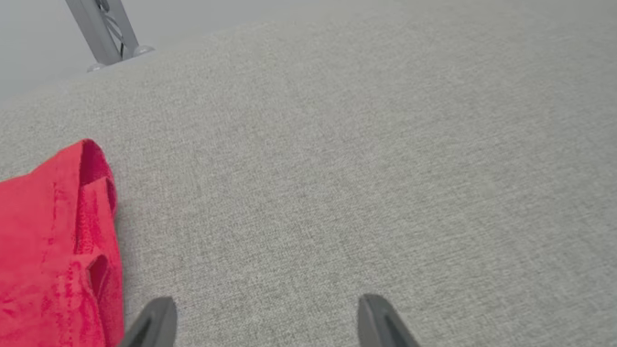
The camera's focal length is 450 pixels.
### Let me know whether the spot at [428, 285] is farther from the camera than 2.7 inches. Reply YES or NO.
YES.

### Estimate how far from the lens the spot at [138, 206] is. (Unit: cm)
Approximately 20.4 centimetres.

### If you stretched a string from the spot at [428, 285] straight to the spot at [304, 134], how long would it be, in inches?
Approximately 4.0 inches.

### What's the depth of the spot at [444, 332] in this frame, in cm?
Approximately 14.6 centimetres.

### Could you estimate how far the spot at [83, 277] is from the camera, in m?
Approximately 0.150 metres.

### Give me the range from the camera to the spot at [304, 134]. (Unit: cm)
Approximately 23.2 centimetres.

